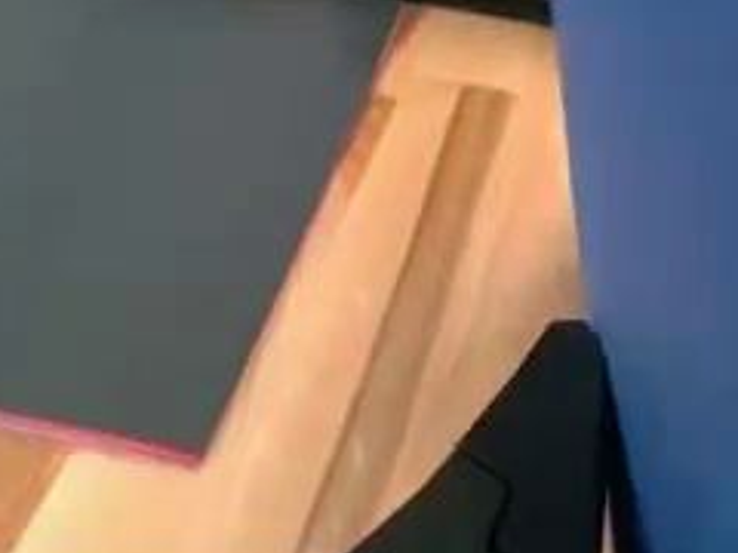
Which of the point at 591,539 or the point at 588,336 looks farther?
the point at 588,336

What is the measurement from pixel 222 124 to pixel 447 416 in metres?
0.15

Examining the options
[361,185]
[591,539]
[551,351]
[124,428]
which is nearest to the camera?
[591,539]

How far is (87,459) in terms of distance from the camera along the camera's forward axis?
0.29 meters

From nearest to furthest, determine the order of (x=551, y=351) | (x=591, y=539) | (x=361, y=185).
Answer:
1. (x=591, y=539)
2. (x=551, y=351)
3. (x=361, y=185)

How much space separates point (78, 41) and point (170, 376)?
17.4 centimetres

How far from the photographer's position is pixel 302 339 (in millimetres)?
318

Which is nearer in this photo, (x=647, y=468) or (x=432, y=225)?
(x=647, y=468)

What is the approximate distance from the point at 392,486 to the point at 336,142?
143mm

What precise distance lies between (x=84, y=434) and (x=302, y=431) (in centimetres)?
6.1

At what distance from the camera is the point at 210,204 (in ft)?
1.17

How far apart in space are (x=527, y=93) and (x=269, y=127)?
102 mm

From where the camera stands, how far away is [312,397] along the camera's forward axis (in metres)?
0.30

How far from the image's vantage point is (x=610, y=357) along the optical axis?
9.1cm

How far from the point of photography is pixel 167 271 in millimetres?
337

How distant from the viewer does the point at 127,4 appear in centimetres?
43.5

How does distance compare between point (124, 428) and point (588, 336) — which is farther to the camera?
point (124, 428)

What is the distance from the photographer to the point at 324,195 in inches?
14.12

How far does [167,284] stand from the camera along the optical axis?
0.33 meters

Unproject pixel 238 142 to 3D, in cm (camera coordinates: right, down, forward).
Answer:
(-4.7, -5.0, 37.7)

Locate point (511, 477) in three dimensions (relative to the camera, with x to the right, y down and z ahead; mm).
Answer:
(10, 14, 69)

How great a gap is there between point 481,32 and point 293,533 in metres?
0.23

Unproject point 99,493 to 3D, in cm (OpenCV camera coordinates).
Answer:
(-7.1, 5.8, 28.7)
